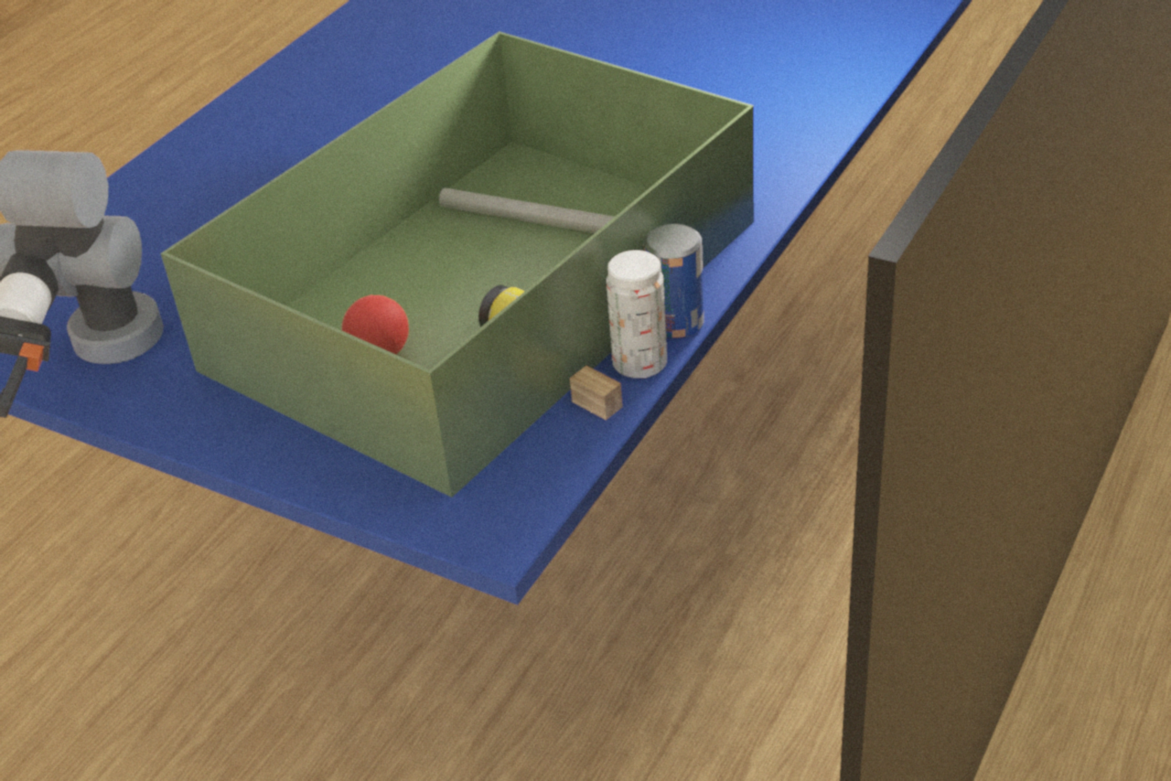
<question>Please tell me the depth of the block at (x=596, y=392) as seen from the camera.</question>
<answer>5.6 ft</answer>
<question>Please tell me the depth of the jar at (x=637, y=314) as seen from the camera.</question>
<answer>5.6 ft</answer>
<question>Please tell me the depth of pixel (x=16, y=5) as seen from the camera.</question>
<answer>13.7 ft</answer>
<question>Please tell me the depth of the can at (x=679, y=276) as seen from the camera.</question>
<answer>5.7 ft</answer>
